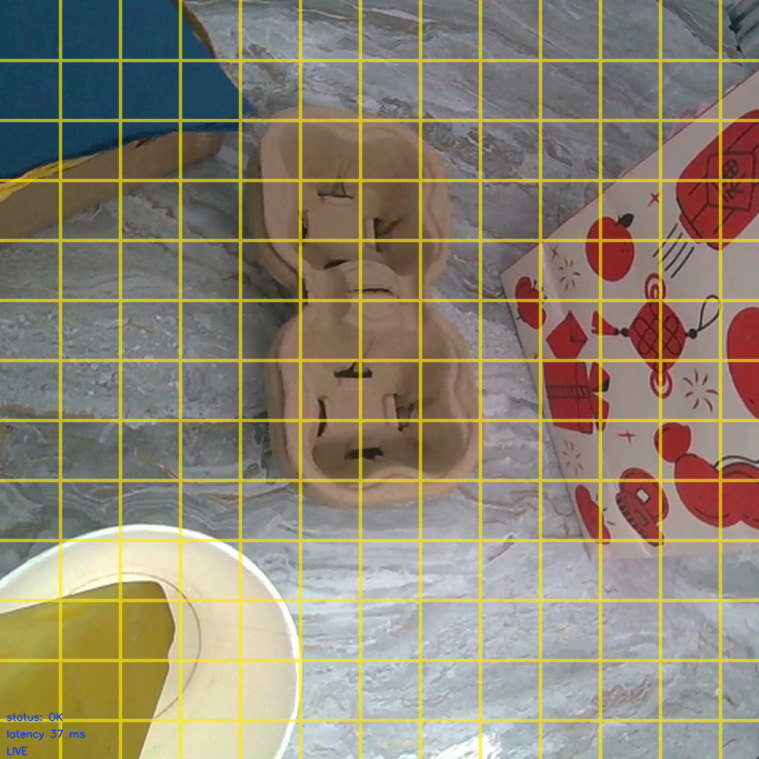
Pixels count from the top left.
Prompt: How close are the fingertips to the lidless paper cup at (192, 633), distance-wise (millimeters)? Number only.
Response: 213

